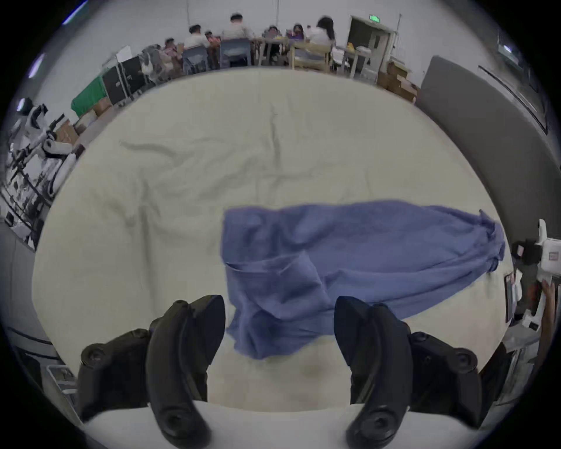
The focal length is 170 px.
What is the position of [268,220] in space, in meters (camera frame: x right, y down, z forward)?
(-0.016, -0.007, 0.211)

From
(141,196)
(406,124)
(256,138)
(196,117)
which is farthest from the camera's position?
(406,124)

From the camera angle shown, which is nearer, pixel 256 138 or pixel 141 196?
pixel 141 196

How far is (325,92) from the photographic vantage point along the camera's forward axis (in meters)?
0.478

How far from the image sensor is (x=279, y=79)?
21.38 inches

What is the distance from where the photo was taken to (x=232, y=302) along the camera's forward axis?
0.170 meters

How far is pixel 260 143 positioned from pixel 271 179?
0.316 feet

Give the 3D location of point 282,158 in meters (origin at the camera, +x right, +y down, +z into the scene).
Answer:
(0.004, -0.113, 0.266)

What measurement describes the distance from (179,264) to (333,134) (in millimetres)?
374

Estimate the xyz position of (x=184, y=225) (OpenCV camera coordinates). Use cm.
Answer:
(-13.1, 0.0, 20.4)

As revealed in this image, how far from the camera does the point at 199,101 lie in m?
0.404

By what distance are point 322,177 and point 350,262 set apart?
0.136 metres

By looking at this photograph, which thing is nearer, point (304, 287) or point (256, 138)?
point (304, 287)

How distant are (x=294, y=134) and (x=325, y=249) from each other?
0.241 meters

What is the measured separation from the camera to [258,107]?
365 mm

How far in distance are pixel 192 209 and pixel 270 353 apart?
0.697 feet

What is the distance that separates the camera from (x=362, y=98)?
51.1 centimetres

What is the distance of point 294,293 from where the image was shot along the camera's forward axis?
0.175 m

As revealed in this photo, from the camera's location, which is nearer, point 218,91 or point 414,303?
point 414,303

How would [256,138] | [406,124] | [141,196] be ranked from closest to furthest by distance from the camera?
[141,196]
[256,138]
[406,124]

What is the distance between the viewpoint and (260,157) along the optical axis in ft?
0.871

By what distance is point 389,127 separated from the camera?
0.388 meters

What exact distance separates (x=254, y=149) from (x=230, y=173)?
70mm
